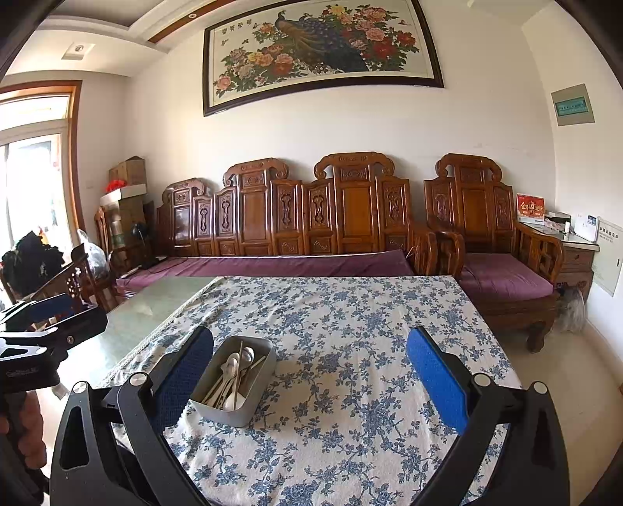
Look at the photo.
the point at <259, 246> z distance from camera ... 1.67 meters.
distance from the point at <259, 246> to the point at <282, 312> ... 1.03 meters.
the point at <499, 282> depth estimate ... 0.86 meters.
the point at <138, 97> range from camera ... 1.60 meters.
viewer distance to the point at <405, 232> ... 1.42 meters.
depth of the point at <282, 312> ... 0.72 meters.
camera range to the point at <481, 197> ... 1.25 meters.
